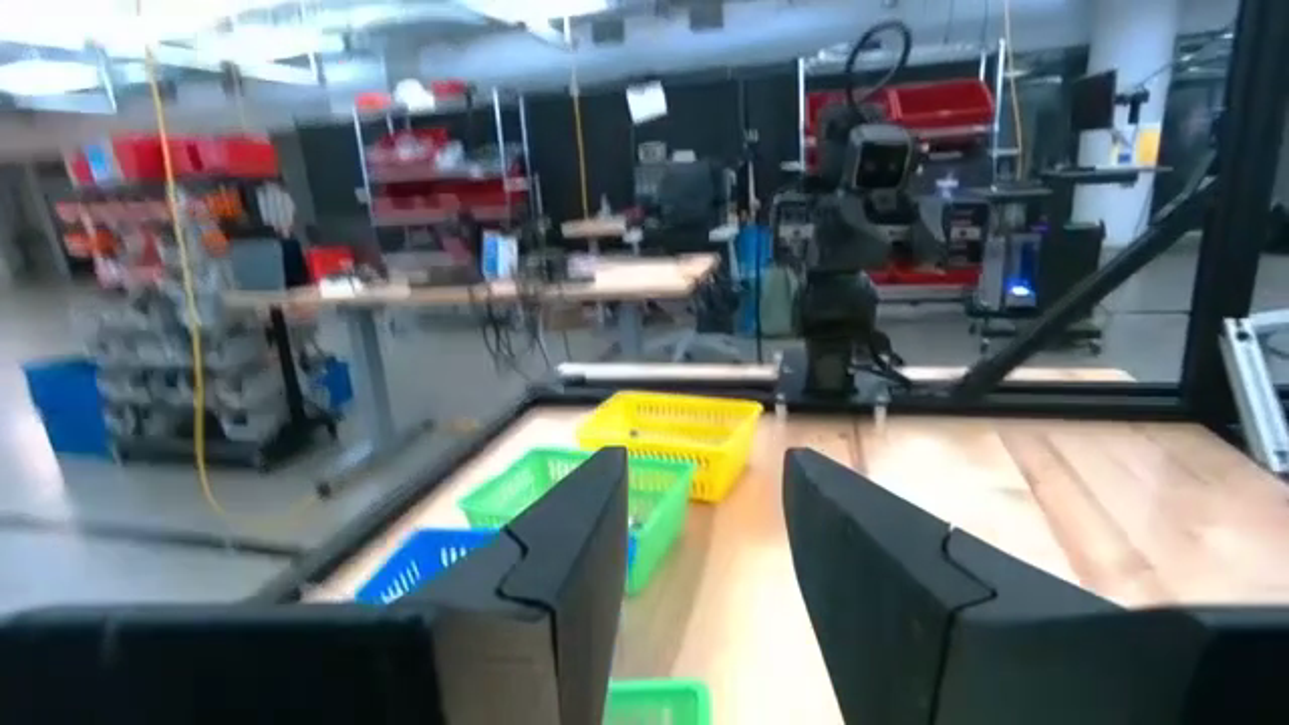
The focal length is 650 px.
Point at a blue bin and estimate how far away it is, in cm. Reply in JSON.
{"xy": [61, 383], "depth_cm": 299.4}
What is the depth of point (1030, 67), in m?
3.952
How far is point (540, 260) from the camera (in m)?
2.214
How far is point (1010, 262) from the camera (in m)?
3.579
